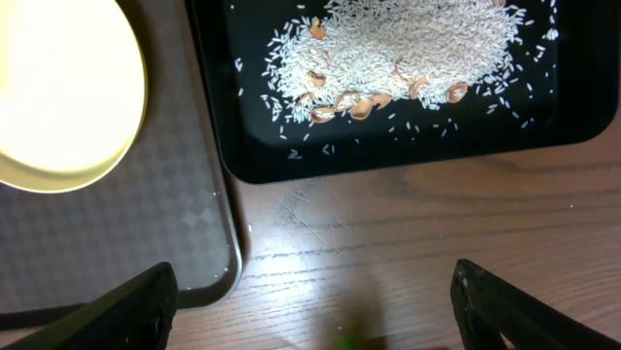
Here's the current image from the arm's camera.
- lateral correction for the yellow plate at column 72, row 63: left
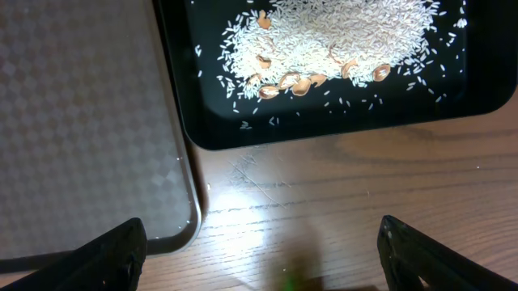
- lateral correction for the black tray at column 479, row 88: right
